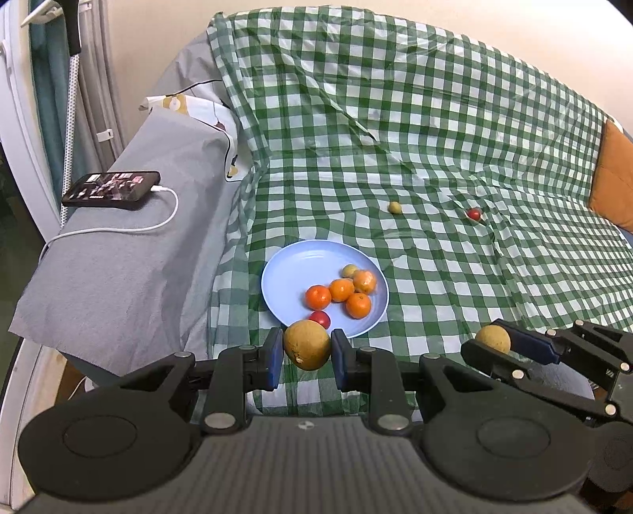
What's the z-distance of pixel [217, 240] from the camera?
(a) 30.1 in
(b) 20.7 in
(b)

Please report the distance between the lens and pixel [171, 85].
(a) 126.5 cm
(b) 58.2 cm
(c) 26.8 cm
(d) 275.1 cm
(b)

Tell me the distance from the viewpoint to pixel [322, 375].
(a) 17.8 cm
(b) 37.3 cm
(b)

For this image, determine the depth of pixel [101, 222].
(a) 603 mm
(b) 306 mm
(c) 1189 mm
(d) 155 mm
(b)

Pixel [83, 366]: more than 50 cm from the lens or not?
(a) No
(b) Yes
(a)

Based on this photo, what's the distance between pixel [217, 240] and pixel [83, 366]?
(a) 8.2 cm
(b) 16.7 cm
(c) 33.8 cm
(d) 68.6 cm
(c)

